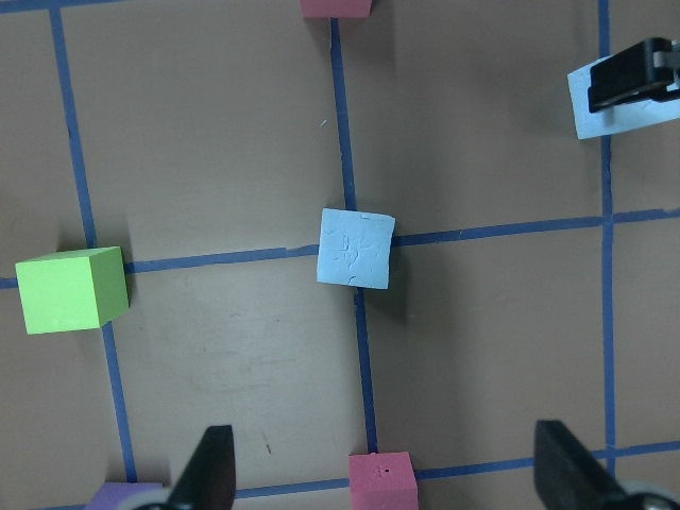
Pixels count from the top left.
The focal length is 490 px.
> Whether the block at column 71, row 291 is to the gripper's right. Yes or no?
no
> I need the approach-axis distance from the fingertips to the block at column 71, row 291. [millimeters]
238 millimeters
